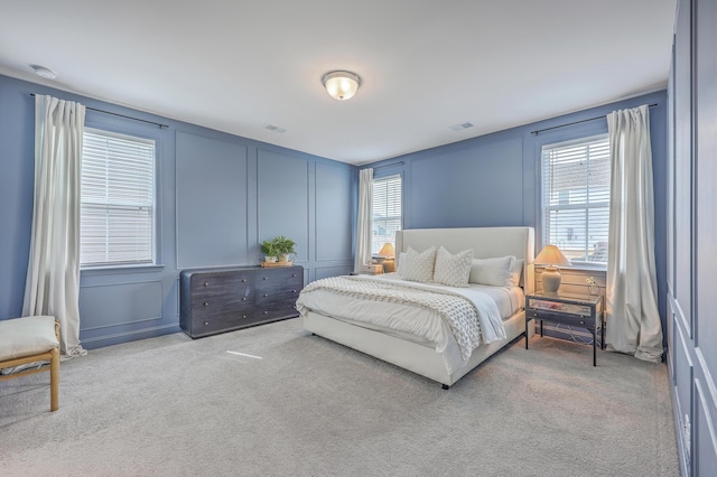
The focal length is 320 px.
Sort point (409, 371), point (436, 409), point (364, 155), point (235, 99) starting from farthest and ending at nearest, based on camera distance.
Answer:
1. point (364, 155)
2. point (235, 99)
3. point (409, 371)
4. point (436, 409)

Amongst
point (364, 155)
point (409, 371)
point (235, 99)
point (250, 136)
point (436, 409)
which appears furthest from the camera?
point (364, 155)

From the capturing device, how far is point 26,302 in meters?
2.97

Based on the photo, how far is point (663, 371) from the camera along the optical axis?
2.82 m

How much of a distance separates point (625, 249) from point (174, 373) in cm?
455

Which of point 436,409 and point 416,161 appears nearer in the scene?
point 436,409

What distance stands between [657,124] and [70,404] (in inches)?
223

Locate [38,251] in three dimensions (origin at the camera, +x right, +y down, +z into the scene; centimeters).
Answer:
(-302, 12, 299)

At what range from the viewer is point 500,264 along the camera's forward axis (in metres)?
3.74

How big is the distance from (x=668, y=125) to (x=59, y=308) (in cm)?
598

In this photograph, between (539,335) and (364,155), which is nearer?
(539,335)

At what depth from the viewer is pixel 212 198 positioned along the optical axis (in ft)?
14.4

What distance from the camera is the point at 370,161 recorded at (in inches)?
239

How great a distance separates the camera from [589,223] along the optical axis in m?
3.67

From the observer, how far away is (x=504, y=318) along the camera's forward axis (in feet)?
11.0

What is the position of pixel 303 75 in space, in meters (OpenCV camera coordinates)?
(-0.51, -1.49, 2.90)

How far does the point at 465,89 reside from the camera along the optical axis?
316 centimetres

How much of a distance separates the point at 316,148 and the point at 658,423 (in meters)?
4.93

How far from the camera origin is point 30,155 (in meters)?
3.08

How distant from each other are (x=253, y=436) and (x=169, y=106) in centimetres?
355

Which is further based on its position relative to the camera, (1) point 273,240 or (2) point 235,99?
(1) point 273,240

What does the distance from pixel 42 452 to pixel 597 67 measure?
4.84 meters

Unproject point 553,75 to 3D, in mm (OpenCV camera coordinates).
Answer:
(1786, -1490, 2896)
